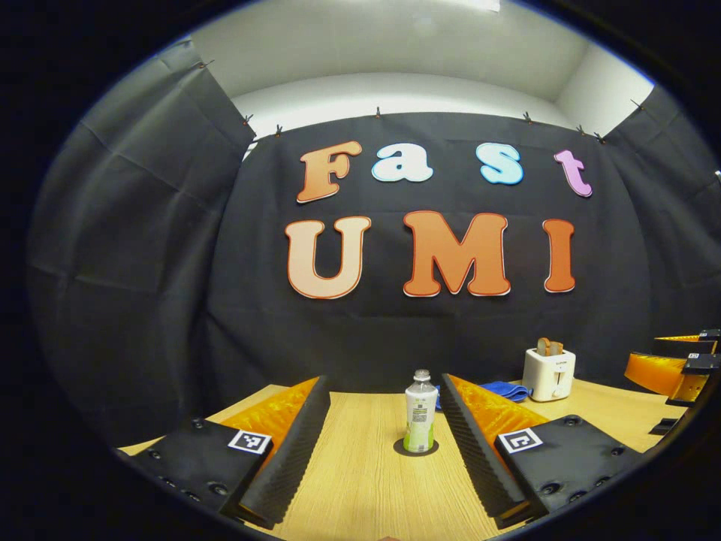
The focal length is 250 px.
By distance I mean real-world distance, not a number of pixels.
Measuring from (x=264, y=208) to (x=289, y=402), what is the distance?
0.949 metres

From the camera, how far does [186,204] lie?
28.28 inches

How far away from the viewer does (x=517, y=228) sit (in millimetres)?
708

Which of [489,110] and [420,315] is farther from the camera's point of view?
[489,110]

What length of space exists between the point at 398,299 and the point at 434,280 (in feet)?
0.437

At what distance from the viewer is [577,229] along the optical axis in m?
0.658

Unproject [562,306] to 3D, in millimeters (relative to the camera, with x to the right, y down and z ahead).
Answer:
(727, 148, 635)

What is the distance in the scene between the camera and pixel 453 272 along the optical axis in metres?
0.725

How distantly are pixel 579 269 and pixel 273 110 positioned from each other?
192.2 centimetres

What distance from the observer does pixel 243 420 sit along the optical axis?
85 mm

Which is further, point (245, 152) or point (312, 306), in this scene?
point (245, 152)

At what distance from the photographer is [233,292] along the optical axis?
840 millimetres

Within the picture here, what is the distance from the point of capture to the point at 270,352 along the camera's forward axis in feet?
2.582

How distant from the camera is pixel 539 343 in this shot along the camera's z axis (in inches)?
23.63

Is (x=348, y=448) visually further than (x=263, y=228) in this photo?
No

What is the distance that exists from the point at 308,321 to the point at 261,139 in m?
1.116

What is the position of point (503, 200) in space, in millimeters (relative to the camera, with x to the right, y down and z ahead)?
(519, -300, 735)

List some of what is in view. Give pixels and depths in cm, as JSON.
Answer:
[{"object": "dark coaster", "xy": [431, 448], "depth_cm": 34.4}]
